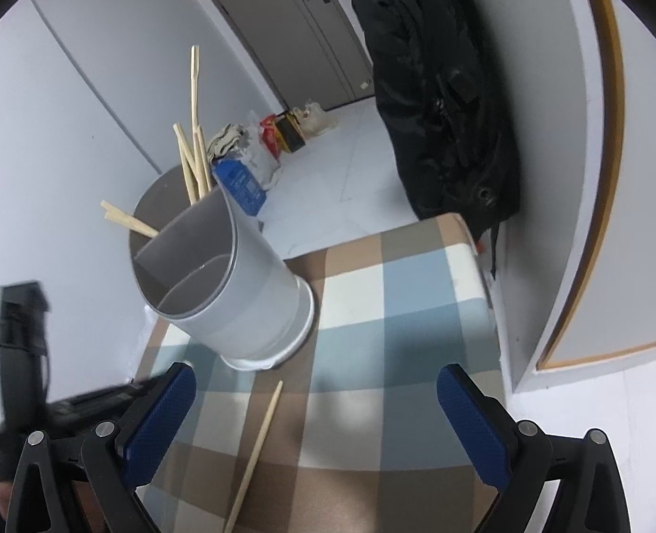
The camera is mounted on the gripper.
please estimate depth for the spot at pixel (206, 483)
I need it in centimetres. 19.0 centimetres.
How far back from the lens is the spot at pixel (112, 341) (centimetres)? The depth is 86.1 centimetres.
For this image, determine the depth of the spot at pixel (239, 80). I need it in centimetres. 187.5 centimetres or so.
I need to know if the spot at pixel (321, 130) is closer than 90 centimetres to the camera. No
